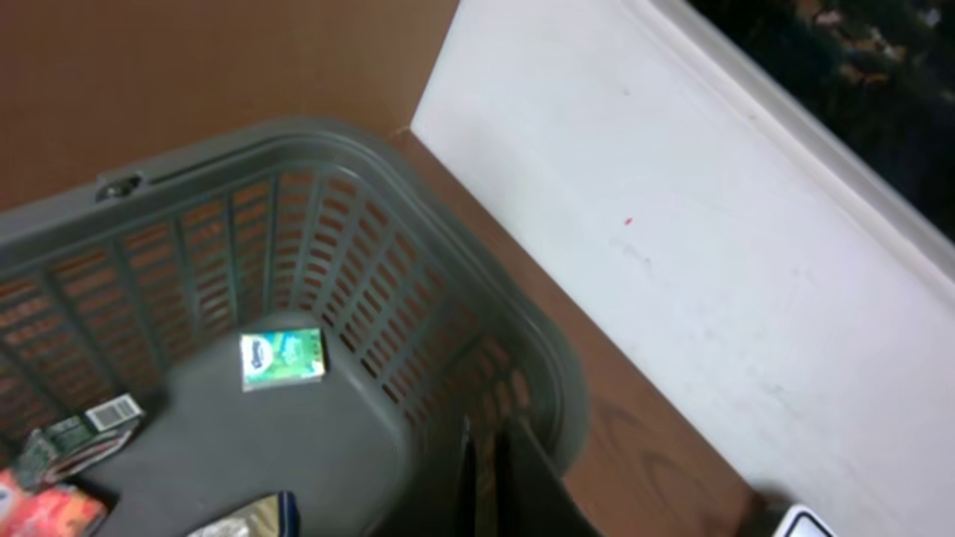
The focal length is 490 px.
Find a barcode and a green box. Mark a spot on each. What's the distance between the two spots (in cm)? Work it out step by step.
Barcode: pixel (112, 412), depth ≈ 38.4 cm
Green box: pixel (281, 360), depth ≈ 48.4 cm
Gap in the image plane ≈ 9.8 cm
Depth gap = 48.4 - 38.4 = 10.0 cm
Distance = √(gap in the image plane² + depth gap²) = √(9.8² + 10.0²) = 14.0 cm
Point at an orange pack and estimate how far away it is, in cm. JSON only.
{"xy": [44, 507], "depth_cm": 35.3}
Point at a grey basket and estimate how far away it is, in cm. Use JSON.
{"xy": [475, 266], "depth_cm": 34.8}
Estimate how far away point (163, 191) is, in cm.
28.4
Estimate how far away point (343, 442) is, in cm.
48.5
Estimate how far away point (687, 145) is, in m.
0.529
